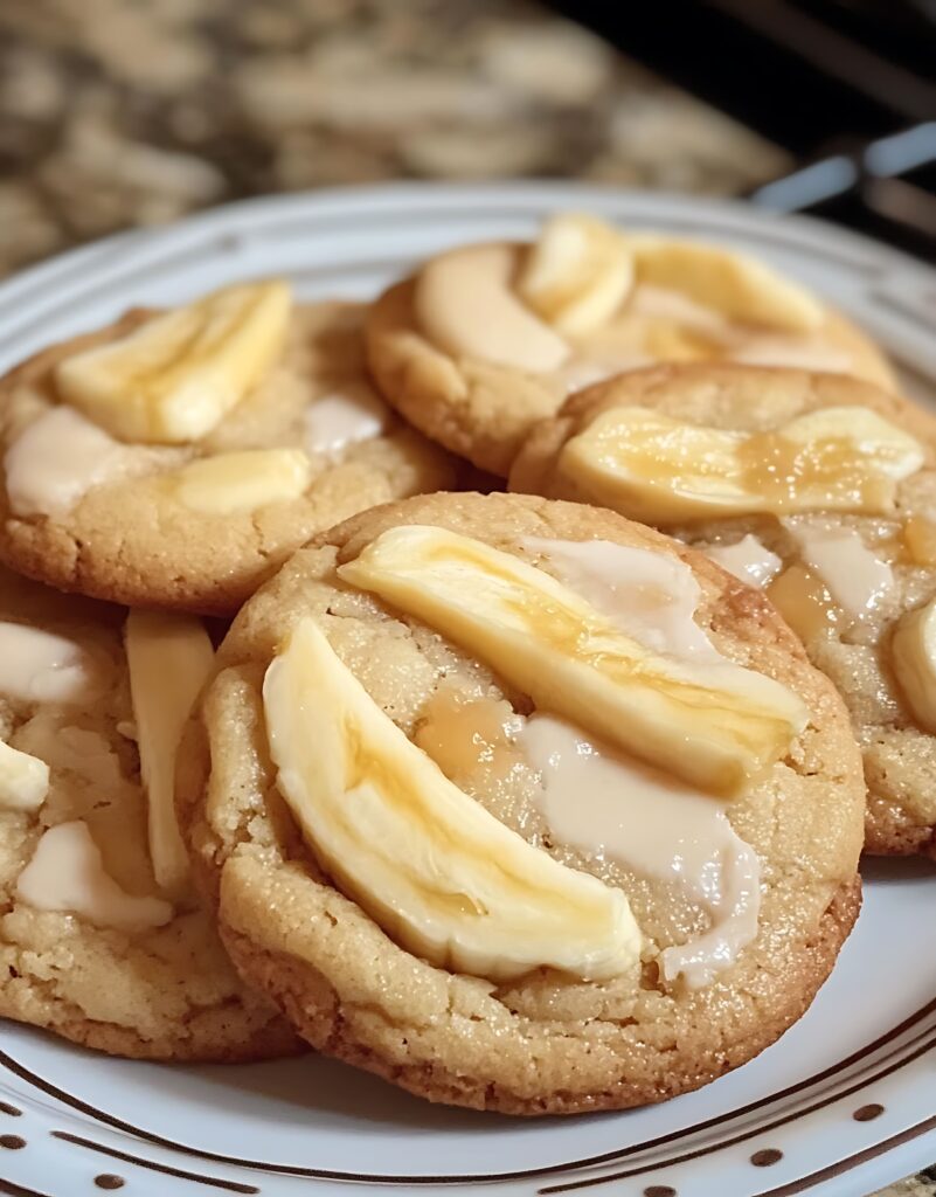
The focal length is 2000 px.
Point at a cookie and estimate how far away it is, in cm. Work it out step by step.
Location: (522, 810)
Edges: (206, 691), (847, 931)
Size in pixels = sqrt((847 - 206)^2 + (931 - 691)^2) = 684 px
True size: about 8.2 cm
Depth = focal length * true size / size in pixels = 2000 * 8.2 / 684 = 24.0 cm
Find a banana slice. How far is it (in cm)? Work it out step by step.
Location: (583, 658)
Edges: (367, 547), (781, 755)
Size in pixels = sqrt((781 - 367)^2 + (755 - 547)^2) = 463 px
True size: about 5.7 cm
Depth = focal length * true size / size in pixels = 2000 * 5.7 / 463 = 24.6 cm
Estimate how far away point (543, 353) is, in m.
0.308
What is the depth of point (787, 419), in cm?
29.2
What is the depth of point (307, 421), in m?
0.301
